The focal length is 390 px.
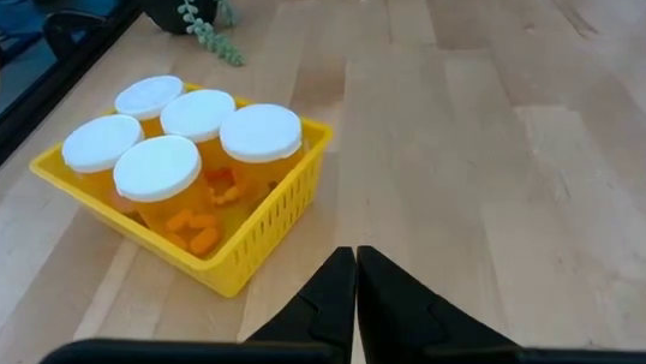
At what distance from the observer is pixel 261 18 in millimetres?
491

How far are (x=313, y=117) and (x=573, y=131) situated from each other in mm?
202

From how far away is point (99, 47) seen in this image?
1.478 feet

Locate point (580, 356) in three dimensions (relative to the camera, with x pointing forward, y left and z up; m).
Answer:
(0.034, -0.023, -0.015)

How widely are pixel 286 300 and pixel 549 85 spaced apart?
11.64 inches

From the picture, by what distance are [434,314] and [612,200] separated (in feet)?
0.82

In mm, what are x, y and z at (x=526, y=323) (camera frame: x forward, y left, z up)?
(200, -104, -73)

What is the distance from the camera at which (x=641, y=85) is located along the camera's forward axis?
34.0 centimetres

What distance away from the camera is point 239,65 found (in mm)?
410

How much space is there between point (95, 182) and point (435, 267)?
0.20 metres

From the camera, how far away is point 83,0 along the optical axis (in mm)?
2910

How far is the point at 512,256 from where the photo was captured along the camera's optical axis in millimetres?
228

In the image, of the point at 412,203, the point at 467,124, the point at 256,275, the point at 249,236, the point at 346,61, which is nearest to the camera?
the point at 249,236

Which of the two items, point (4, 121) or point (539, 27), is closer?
point (4, 121)

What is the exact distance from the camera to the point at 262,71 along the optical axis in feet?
1.30

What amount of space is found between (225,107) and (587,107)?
0.29 metres

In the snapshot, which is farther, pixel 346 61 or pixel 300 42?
pixel 300 42

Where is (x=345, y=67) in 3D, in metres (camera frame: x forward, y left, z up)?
(0.393, -0.022, 0.113)

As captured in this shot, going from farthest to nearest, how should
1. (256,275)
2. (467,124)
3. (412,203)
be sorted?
1. (467,124)
2. (412,203)
3. (256,275)

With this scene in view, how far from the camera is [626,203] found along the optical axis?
251mm

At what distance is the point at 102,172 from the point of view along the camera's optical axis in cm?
21.0

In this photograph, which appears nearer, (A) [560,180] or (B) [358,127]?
(A) [560,180]

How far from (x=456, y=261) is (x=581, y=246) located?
0.07 m
